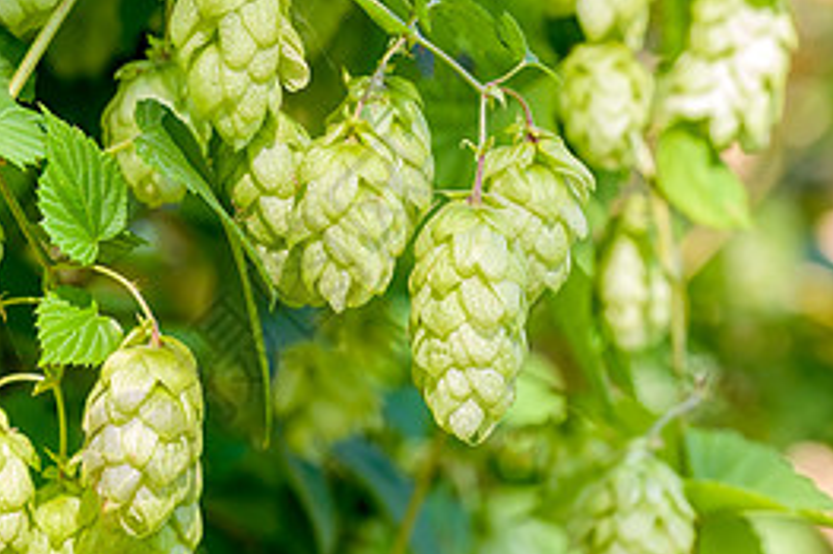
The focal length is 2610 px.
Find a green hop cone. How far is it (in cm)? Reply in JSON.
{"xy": [467, 314], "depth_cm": 41.0}
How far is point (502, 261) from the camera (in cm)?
41.2
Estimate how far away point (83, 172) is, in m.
0.43
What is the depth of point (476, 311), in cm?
40.9
